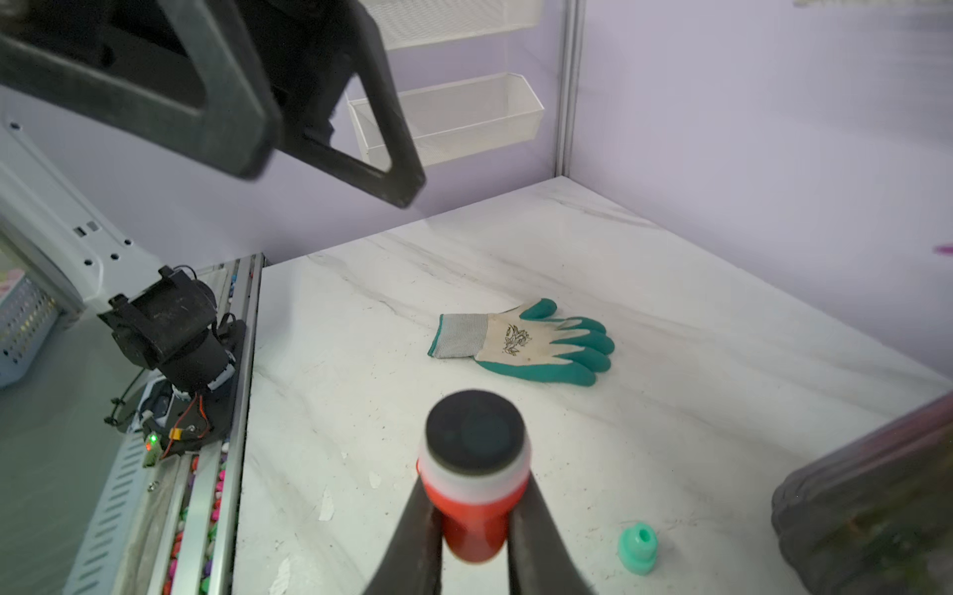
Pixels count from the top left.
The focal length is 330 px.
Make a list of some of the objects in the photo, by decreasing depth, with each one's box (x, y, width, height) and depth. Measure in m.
1. white plastic basket: [348, 73, 196, 98]; 0.590 m
2. teal and white glove: [428, 298, 186, 88]; 0.434 m
3. teal plastic cap: [618, 523, 40, 52]; 0.245 m

